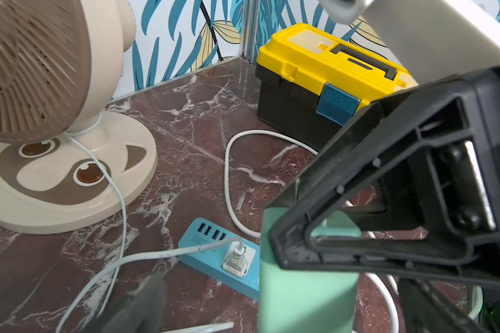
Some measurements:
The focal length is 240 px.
Question: How far would the fingers have to move in a straight line to touch the pale-green plug adapter at (303, 298), in cm? Just the number.
Answer: 1.1

Question: How far does the hand need to go straight ahead to be even with the small white plug at (235, 259), in cm? Just the number.
Answer: 15.3

Question: lateral offset of the small white plug at (235, 259) from the gripper fingers, in cm? Just the number. Use signs: + is right.
Answer: -5.8

